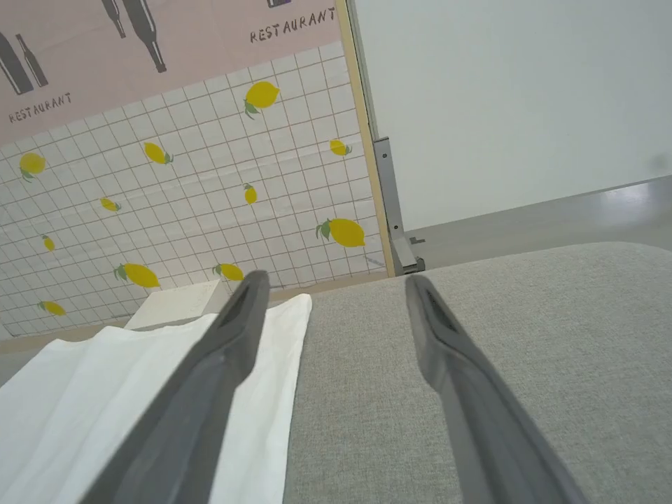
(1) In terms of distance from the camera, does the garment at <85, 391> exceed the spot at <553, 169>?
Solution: no
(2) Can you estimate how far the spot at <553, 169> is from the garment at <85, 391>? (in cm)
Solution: Approximately 113.6 centimetres.
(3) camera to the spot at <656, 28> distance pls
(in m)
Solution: Its depth is about 0.802 metres.
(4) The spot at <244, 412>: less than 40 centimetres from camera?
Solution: yes
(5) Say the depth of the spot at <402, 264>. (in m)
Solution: The spot at <402, 264> sits about 0.909 metres away.
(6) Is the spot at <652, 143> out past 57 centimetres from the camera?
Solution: yes
